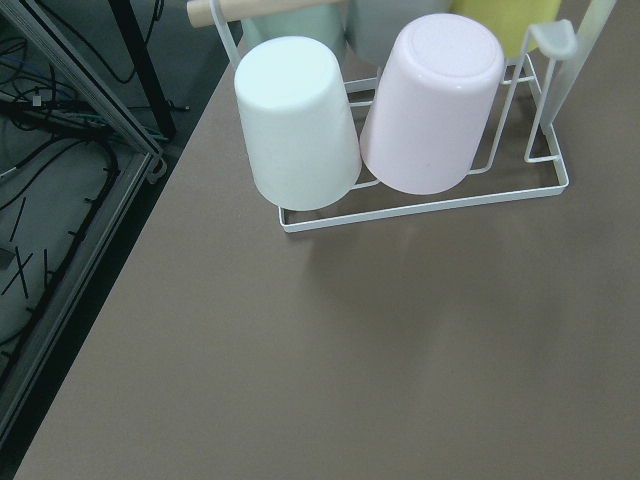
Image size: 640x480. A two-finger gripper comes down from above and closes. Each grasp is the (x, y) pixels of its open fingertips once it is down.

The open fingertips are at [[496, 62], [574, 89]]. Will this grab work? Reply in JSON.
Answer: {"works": true}

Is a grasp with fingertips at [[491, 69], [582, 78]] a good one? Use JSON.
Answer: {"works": true}

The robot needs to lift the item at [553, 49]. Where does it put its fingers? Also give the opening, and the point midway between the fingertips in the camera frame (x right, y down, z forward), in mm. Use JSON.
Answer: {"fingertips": [[491, 63], [579, 90]], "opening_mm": 49, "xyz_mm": [119, -92, 258]}

